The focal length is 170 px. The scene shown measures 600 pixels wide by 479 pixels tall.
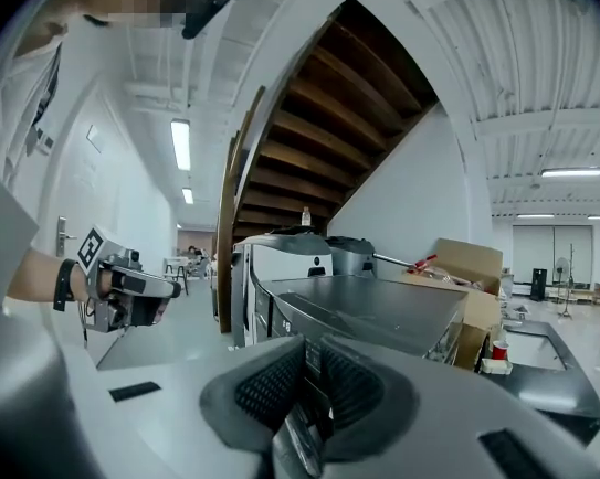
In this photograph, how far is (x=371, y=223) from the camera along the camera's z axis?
5.557 feet

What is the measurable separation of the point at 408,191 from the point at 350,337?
1635 millimetres

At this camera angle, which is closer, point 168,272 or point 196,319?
point 196,319

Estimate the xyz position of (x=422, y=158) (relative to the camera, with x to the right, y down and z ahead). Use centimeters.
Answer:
(113.4, -79.8, 126.8)

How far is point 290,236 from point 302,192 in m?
0.89

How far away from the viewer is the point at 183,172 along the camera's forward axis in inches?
114.33

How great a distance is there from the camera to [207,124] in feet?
5.82

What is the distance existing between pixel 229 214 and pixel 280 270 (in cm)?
121.3

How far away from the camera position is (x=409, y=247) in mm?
1356

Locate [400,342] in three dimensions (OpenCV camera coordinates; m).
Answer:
(0.136, 0.141, 0.178)

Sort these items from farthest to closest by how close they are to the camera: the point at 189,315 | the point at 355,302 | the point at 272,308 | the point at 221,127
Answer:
1. the point at 189,315
2. the point at 221,127
3. the point at 272,308
4. the point at 355,302

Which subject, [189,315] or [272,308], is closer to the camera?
[272,308]

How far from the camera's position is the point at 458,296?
0.36 m

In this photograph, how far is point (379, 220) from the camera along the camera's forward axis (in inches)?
63.88

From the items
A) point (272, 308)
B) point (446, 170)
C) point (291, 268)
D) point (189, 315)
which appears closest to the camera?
point (272, 308)

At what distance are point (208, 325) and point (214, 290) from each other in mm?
474

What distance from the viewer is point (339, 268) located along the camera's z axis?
133.4 centimetres

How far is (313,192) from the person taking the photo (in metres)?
1.75

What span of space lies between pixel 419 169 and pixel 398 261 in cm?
101.9

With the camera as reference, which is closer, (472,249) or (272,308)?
(272,308)

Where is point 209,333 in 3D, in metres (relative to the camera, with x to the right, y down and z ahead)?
(-1.097, 1.090, 1.692)

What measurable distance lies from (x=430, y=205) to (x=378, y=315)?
143.6cm

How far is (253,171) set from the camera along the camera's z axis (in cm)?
140.9
